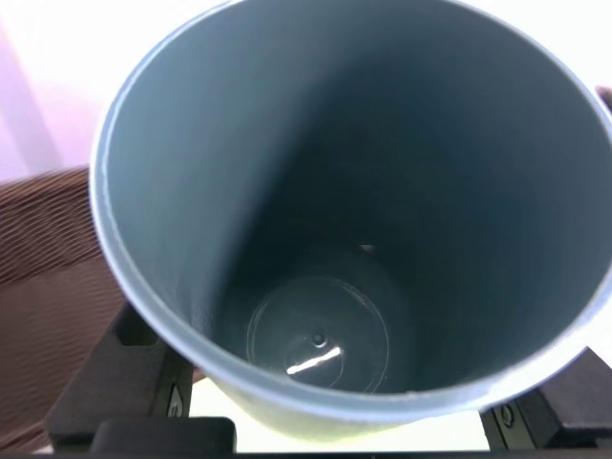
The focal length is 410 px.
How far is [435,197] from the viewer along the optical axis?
0.134 metres

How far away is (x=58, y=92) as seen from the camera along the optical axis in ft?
1.440

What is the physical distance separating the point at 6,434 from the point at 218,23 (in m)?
0.354

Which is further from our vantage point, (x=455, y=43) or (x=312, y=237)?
(x=312, y=237)

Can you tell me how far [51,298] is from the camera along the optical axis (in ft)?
1.201

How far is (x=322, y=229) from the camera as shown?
169 mm

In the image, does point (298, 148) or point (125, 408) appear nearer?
point (125, 408)

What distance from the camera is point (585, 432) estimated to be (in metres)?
0.076

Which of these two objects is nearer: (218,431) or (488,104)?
(218,431)

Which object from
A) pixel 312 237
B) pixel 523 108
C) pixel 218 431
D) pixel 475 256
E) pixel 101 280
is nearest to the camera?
pixel 218 431

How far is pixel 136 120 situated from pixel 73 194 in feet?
0.985

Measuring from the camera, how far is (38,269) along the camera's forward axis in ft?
1.223

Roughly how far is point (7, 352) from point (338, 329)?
31.8 centimetres

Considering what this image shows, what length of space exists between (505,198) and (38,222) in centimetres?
36.5

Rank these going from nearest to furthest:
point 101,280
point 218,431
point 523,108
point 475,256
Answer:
1. point 218,431
2. point 523,108
3. point 475,256
4. point 101,280

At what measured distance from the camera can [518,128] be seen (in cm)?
10.0

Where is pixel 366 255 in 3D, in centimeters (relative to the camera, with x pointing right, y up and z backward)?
(2.5, -1.1, -17.3)

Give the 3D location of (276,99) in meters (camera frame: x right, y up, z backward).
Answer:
(-0.009, 0.038, -0.120)

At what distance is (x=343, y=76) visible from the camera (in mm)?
119

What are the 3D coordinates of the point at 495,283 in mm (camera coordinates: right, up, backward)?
(52, -15, -115)

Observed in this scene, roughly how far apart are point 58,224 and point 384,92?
0.337 meters

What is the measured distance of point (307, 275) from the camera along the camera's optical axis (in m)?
0.181

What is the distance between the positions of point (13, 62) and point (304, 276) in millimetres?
417
